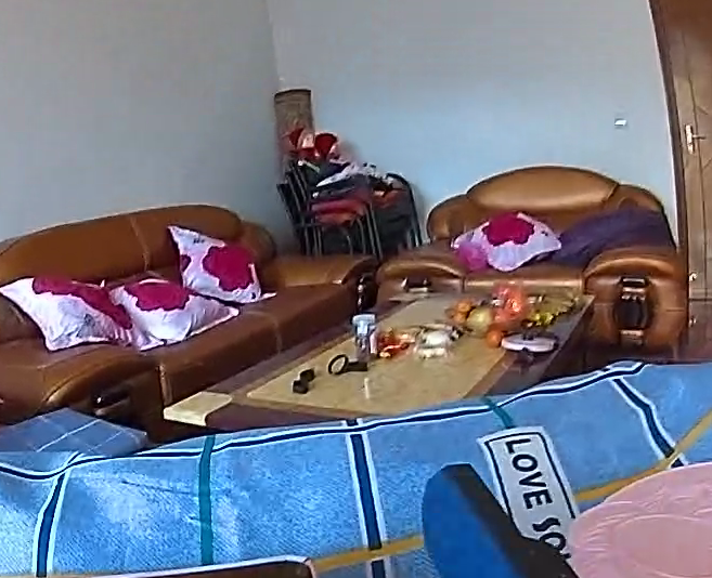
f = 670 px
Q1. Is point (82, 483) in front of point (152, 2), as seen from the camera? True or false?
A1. true

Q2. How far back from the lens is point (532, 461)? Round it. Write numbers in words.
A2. one foot

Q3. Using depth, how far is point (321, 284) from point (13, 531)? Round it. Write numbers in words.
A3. ten feet

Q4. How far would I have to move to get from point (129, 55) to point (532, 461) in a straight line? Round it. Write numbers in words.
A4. eleven feet

